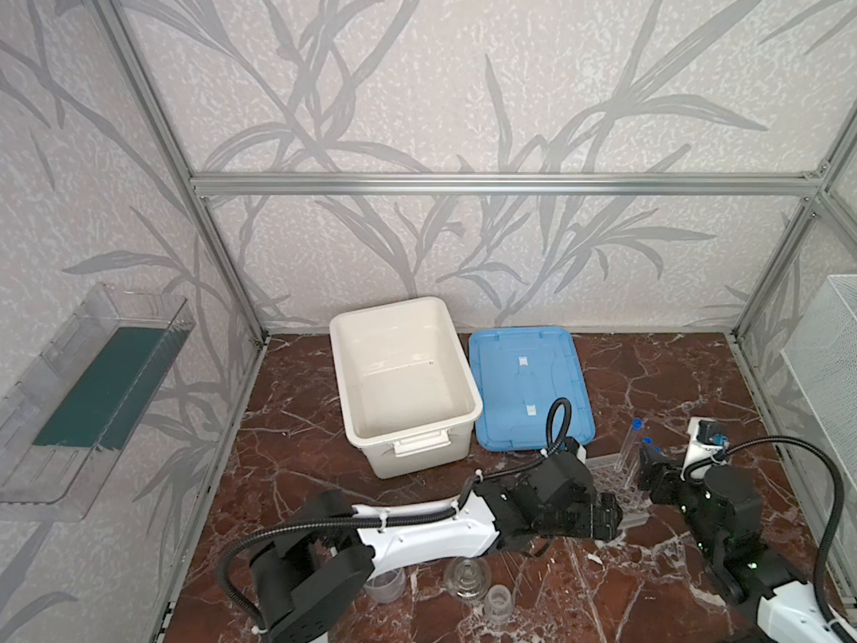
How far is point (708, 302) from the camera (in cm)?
122.9
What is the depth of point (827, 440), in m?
0.81
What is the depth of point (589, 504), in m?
0.73
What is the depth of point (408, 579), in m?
0.86
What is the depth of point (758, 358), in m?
1.24
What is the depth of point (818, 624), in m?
0.53
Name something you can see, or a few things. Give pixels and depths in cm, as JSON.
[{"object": "small clear glass beaker", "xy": [499, 610], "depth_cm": 82.2}]
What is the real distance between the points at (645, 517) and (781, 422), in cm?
46.0
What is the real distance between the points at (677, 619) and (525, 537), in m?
0.38
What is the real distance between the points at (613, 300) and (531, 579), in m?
0.68
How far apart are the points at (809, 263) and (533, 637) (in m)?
0.91
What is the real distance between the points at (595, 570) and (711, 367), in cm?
57.8
